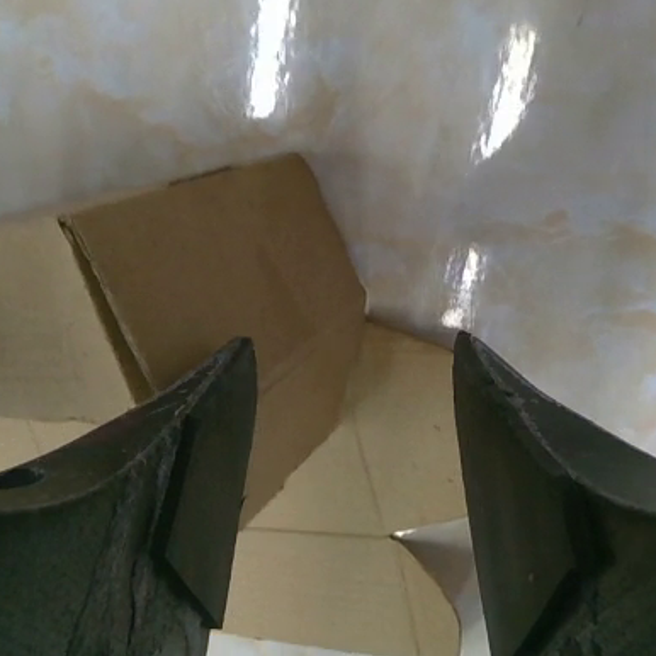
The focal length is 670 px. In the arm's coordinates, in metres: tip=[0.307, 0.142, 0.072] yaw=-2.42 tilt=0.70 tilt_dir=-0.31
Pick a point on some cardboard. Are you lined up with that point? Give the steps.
Cardboard: pixel (50, 315)
Spot straight below the gripper: (435, 276)
Gap right in the picture ≈ -0.056 m
Gap up in the picture ≈ 0.011 m (measured parallel to the ground, though from here the point appears below the landing spot)
Picture right, in the arm's axes = (cos(yaw), sin(yaw)) = (cos(-2.42), sin(-2.42)) = (-0.751, -0.661)
Picture up, in the arm's axes = (-sin(yaw), cos(yaw)) = (0.661, -0.751)
Move = gap right × picture right + gap up × picture up = -0.056 × (-0.751, -0.661) + 0.011 × (0.661, -0.751) = (0.049, 0.029) m
New position = tip + move = (0.307, 0.142) + (0.049, 0.029) = (0.356, 0.171) m
Length of the move = √(0.049² + 0.029²) = 0.057 m
Lined up (within 0.02 m)? 0.057 ≥ 0.02, so no
